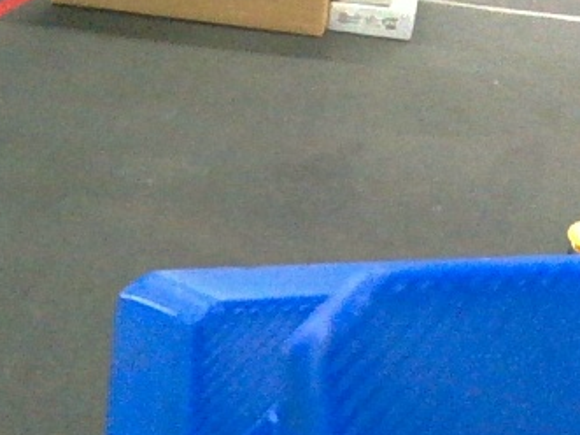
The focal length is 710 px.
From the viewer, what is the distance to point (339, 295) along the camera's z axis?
0.198 ft

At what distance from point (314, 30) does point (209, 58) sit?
21.9 centimetres

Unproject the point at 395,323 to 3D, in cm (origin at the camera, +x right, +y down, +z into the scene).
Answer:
(0.9, 0.9, 6.0)

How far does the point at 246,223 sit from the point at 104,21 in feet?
2.128

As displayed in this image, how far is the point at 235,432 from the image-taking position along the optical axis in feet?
0.237

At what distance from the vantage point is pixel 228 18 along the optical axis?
118.6 centimetres

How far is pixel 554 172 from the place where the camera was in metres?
0.811

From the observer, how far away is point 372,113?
0.922m

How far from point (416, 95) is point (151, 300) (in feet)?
3.102

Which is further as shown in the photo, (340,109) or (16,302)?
(340,109)

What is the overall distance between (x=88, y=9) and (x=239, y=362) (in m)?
1.234

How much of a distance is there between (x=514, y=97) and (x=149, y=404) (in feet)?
3.346

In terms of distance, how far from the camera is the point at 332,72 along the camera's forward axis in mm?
1041

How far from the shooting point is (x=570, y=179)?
0.795 m

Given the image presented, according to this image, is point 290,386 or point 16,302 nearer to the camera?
point 290,386

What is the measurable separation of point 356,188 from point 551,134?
1.094 feet

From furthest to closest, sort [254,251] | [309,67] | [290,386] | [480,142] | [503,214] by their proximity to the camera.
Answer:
[309,67] → [480,142] → [503,214] → [254,251] → [290,386]

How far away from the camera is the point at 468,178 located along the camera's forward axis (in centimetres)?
77.6

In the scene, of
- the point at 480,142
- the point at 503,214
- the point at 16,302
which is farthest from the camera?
the point at 480,142

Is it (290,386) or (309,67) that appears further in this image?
(309,67)

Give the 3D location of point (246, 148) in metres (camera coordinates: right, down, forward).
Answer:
(-0.048, -0.074, 0.792)

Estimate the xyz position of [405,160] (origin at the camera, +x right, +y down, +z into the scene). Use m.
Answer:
(0.129, -0.062, 0.804)

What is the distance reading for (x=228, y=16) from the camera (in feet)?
3.884
